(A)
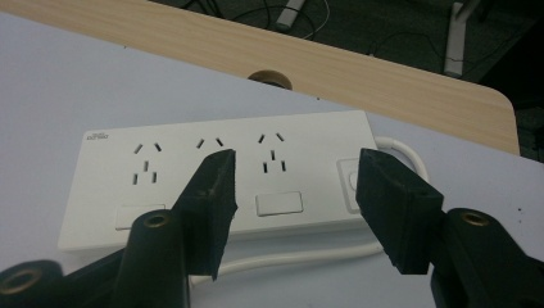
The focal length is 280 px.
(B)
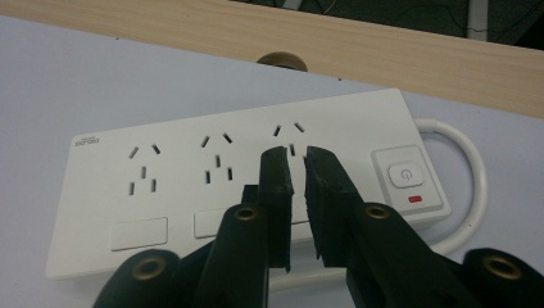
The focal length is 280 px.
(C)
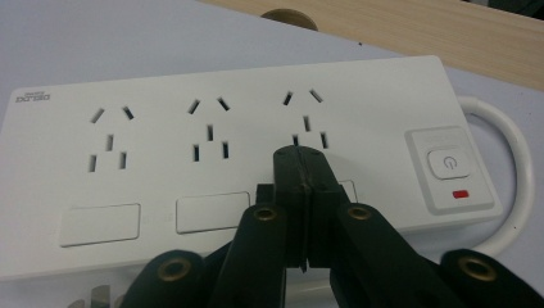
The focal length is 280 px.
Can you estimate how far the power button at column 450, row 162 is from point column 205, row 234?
11 centimeters.
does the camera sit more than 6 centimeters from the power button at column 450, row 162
Yes.
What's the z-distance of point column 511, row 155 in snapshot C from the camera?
15 centimeters.
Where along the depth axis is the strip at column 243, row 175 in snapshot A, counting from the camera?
19 centimeters.
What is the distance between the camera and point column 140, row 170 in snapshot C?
12 centimeters.
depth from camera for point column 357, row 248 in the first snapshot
18 centimeters.
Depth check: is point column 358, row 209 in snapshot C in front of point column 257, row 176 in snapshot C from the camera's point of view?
Yes.
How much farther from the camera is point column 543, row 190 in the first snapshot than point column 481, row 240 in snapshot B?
6 centimeters.
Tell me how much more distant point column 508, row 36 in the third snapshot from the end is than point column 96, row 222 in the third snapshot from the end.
107 centimeters.
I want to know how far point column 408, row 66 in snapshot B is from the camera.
25 centimeters.
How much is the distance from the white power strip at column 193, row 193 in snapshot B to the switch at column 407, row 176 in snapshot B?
12 centimeters.
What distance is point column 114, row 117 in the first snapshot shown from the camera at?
24 centimeters.
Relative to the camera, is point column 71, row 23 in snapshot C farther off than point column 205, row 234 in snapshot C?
Yes.
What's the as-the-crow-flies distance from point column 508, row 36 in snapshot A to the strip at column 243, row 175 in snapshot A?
160 centimeters.
